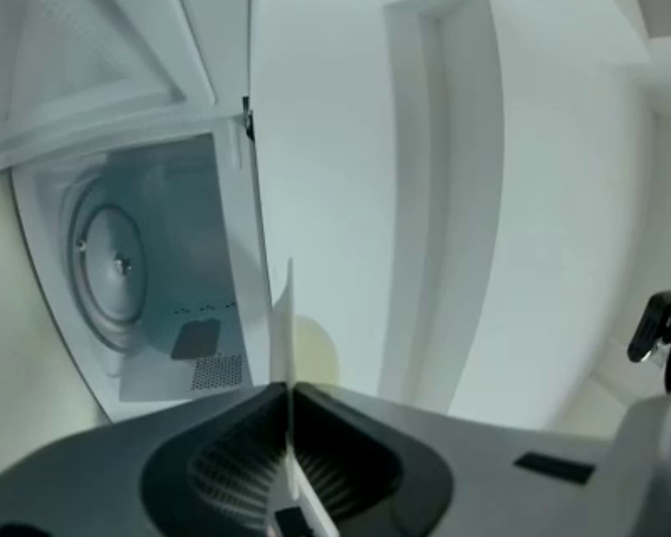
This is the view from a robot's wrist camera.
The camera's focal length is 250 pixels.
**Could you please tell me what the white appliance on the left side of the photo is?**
A microwave oven.

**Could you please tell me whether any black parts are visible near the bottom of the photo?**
Yes, there are black parts near the bottom of the photo.

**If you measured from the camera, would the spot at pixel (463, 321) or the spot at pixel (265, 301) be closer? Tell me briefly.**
Going with the spot at pixel (265, 301).

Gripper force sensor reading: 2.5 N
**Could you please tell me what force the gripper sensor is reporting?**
The gripper force sensor is reporting 2.5 N.

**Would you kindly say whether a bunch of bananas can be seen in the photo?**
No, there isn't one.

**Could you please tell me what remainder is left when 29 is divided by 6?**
The remainder is 5 when 29 is divided by 6.

